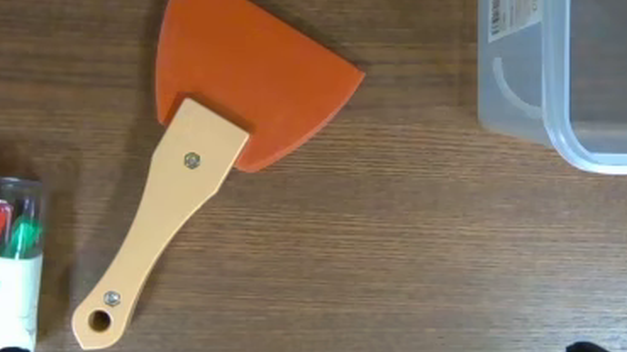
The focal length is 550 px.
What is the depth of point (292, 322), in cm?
27.8
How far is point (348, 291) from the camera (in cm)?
27.7
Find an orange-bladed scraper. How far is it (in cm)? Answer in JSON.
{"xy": [256, 87], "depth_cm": 25.6}
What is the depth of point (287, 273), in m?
0.28
